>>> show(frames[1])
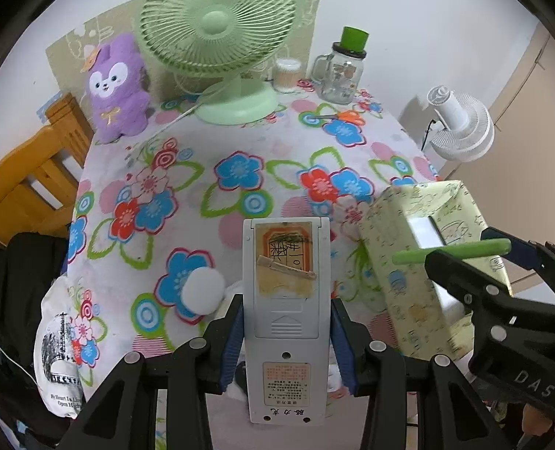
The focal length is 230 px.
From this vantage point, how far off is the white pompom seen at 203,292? Roughly 23.2 centimeters.
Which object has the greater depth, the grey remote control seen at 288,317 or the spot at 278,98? The spot at 278,98.
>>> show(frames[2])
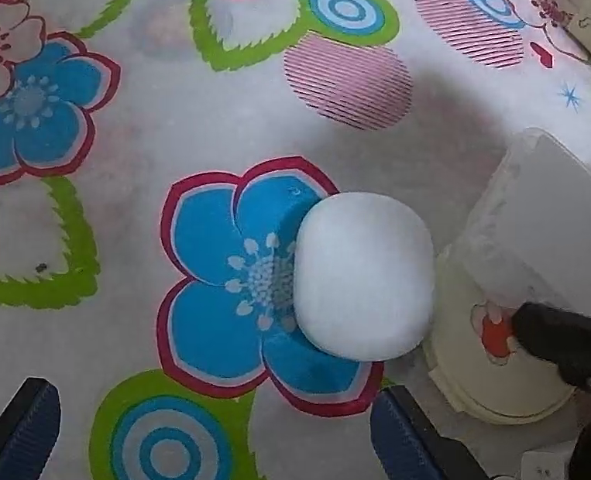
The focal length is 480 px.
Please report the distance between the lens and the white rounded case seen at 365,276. 14.4 centimeters or so.
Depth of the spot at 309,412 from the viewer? About 14.3 centimeters.
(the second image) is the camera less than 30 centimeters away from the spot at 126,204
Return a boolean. true
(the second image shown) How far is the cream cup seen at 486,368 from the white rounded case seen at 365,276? The distance is about 5.4 centimeters.
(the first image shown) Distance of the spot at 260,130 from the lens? Roughly 38.2 centimeters.
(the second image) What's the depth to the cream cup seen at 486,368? It's roughly 14.9 centimeters from the lens.
